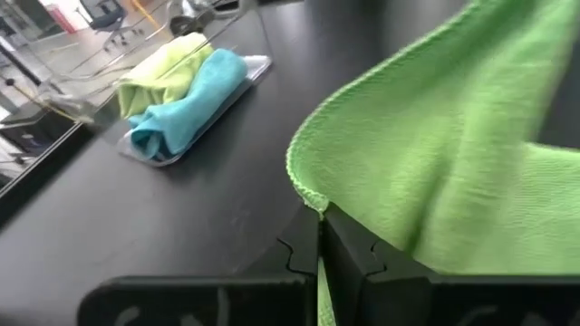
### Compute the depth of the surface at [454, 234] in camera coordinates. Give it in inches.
6.3 in.

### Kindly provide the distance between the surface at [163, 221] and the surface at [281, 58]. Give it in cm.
28.8 cm.

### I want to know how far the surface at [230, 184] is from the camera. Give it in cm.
28.7 cm.

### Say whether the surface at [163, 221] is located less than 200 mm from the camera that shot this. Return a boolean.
False

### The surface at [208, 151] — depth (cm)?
33.6 cm.

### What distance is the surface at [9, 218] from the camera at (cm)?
37.4 cm.

